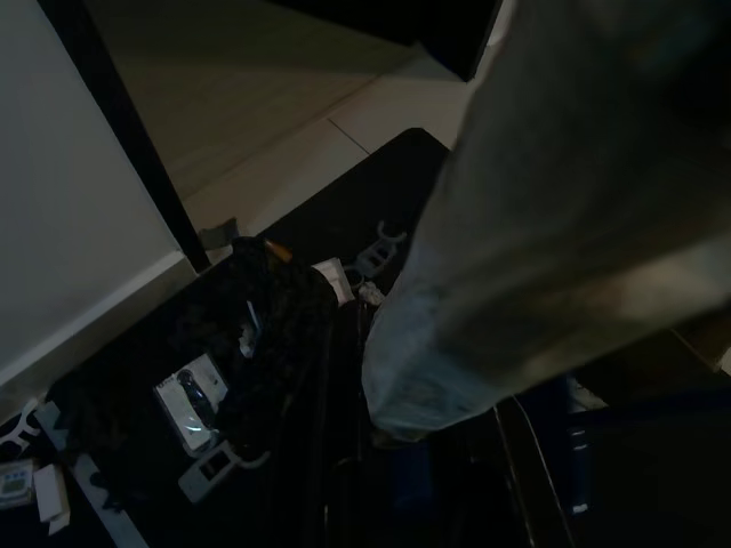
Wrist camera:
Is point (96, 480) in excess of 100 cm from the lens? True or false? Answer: false
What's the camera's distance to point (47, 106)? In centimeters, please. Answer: 36.0 cm or so.
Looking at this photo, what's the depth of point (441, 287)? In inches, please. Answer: 2.3 in or so.
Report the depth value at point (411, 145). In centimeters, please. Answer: It's roughly 71.7 cm from the lens.
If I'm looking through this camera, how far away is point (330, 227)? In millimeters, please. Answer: Roughly 647 mm from the viewpoint.
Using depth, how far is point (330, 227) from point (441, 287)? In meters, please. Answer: Best guess: 0.596 m.
